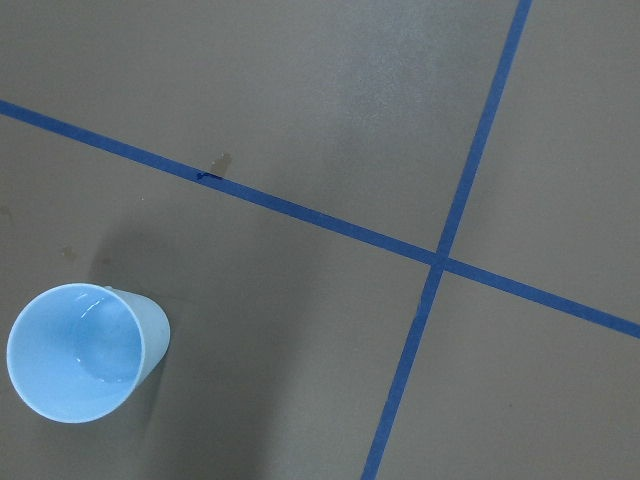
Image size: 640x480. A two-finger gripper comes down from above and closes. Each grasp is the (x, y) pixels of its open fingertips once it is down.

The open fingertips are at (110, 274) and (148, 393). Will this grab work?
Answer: Yes

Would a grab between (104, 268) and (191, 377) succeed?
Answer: No

